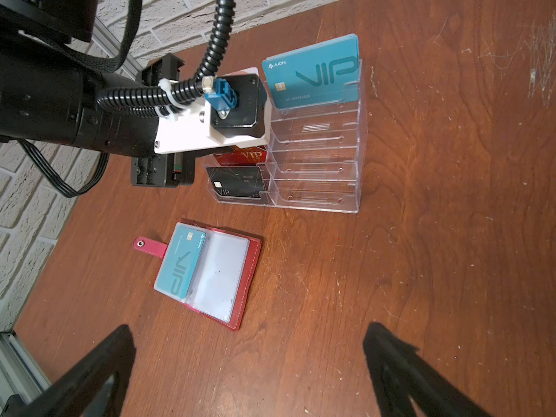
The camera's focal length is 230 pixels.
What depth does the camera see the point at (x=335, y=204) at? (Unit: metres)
I'd estimate 0.285 metres.

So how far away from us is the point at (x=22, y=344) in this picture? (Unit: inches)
16.0 inches, roughly.

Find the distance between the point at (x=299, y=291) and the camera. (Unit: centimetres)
Roughly 26.6 centimetres from the viewpoint.

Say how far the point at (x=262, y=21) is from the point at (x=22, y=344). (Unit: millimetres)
approx 782 millimetres

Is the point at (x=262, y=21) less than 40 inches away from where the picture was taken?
yes

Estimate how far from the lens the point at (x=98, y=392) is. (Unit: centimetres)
6.6 centimetres.

